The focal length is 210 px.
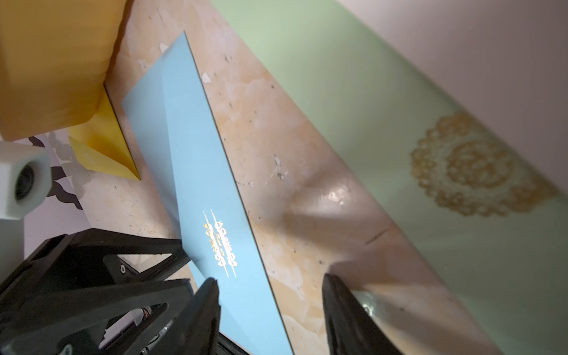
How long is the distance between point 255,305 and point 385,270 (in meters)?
0.106

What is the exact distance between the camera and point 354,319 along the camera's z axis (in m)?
0.072

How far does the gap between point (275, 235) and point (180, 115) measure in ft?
0.288

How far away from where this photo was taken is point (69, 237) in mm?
147

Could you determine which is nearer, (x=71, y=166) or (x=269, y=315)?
(x=269, y=315)

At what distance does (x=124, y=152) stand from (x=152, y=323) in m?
0.148

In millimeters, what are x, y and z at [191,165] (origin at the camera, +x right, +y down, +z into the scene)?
(-63, -8, 136)

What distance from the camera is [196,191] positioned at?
0.144 meters

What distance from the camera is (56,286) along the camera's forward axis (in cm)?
12.5

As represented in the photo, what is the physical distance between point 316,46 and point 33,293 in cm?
18.3

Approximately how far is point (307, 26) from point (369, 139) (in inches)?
1.55

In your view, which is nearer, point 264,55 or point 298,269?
point 264,55

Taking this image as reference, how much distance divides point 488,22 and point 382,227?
2.29 inches

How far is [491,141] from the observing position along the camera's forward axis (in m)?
0.053

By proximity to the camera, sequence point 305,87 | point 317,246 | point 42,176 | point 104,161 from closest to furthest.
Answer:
point 305,87, point 317,246, point 42,176, point 104,161

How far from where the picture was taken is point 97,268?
152 mm

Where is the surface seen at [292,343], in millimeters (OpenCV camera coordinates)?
(5, 103, 143)

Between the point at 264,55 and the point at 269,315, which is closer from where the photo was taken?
the point at 264,55

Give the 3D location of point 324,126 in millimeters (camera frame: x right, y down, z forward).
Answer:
(14, -17, 76)

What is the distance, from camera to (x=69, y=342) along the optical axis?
11.1 centimetres

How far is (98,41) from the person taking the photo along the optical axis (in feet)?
0.387

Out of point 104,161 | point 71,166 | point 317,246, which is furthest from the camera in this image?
point 71,166

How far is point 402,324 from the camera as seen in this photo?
0.291 ft
